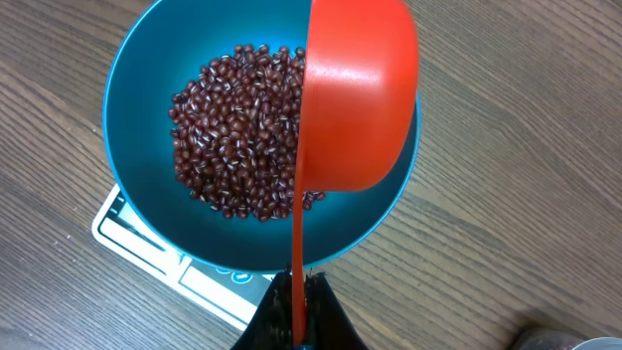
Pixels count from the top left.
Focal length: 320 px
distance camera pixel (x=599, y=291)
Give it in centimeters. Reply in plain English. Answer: Along the camera's viewing axis, pixel (x=599, y=291) is 29.4 cm out.
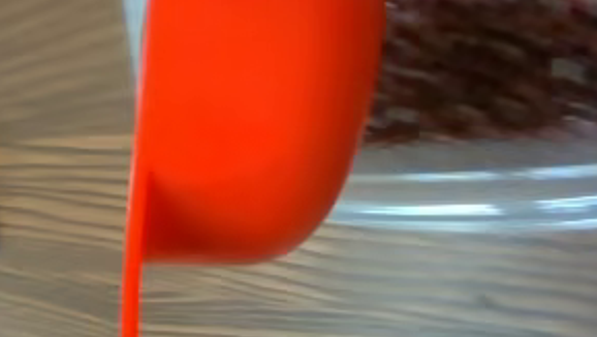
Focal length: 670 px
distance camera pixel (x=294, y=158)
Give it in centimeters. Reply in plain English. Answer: Along the camera's viewing axis, pixel (x=294, y=158) is 9.9 cm out.
